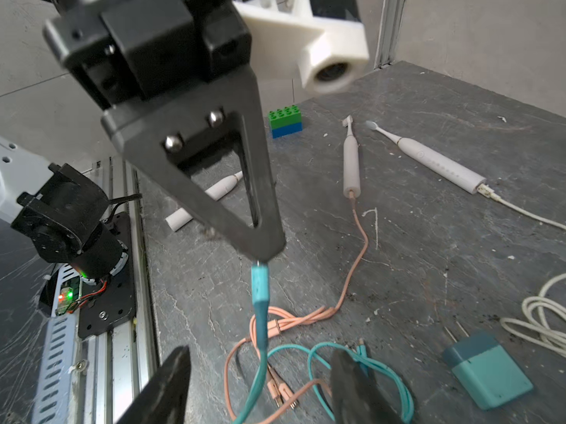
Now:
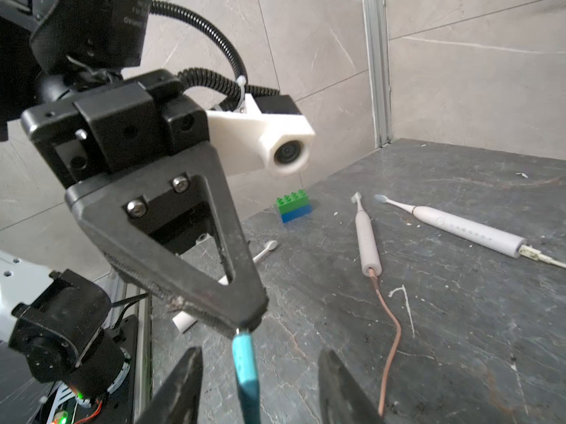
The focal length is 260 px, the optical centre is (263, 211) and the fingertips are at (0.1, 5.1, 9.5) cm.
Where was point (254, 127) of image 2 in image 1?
[299, 34]
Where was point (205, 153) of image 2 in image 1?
[244, 83]
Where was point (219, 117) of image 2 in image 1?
[260, 18]
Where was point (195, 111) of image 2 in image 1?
[240, 35]
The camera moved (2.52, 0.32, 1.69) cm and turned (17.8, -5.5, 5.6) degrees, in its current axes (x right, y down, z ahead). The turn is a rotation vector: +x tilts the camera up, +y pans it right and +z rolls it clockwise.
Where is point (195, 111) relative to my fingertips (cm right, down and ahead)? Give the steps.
Match in image 1: (240, 35)
Lens distortion: small
With the camera's turn undone = (240, 35) rotated by (-17.8, 5.5, -5.6) degrees = (256, 137)
Disparity in x = 256 - 195 = 61 px
Pixels from centre = 256 - 263 = -7 px
Depth = (focal length * move right - pixels from centre * move ahead) / disparity = (260 * 2.52 - (-7) * 1.69) / 61 = (655.2 - (-11.83)) / 61 = 667.03 / 61 = 10.9 cm
Right of the camera: about -2.8 cm
Down from the camera: about -3.9 cm
Offset = (right, down, depth) - fingertips = (-2.8, -3.9, 10.9) - (0.1, 5.1, 9.5) = (-2.9, -9.0, 1.4) cm
Between the fingers? no
